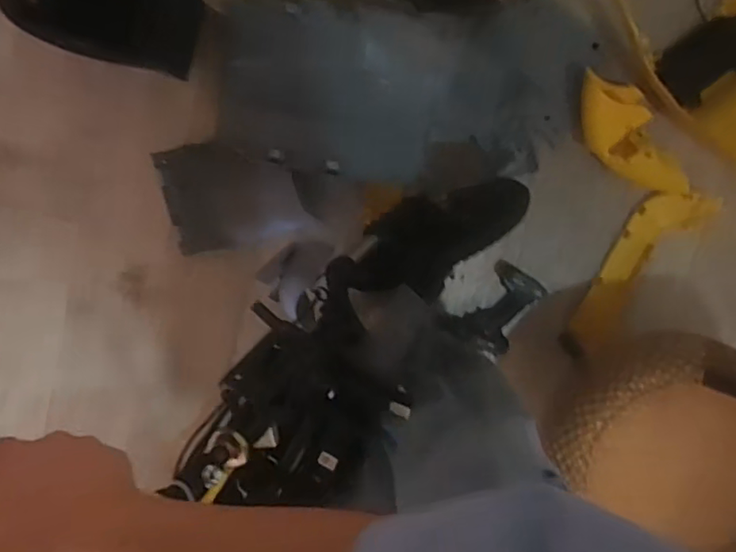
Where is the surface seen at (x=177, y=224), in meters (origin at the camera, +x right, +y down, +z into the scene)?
(-0.411, -0.112, 1.256)

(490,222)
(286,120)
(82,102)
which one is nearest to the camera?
(490,222)

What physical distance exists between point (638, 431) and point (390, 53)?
0.893m

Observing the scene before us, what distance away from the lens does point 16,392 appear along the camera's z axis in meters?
1.393

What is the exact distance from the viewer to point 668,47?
1.233 m

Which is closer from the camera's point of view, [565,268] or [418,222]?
[418,222]

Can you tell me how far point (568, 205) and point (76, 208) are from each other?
1.120 meters

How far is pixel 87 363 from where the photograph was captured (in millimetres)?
1382

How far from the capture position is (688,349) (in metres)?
1.011

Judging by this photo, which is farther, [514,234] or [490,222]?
[514,234]

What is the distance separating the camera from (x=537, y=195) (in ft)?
4.374

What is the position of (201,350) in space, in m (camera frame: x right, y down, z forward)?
(-0.376, 0.169, 1.314)

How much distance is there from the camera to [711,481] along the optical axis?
1.094 m

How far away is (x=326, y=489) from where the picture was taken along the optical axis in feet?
3.746

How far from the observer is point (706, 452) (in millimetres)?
1069

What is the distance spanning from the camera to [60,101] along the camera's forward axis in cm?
128.5

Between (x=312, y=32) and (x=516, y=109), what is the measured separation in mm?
466

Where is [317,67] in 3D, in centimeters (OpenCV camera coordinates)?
(-9.7, -40.5, 112.4)

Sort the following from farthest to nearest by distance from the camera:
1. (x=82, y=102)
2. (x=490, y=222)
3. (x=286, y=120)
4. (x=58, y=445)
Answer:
(x=82, y=102) → (x=286, y=120) → (x=490, y=222) → (x=58, y=445)

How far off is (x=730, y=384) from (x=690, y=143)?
50.4 centimetres

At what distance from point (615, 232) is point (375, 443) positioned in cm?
69.3

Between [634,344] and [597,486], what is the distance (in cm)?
34.1

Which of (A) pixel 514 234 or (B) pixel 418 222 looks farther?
(A) pixel 514 234
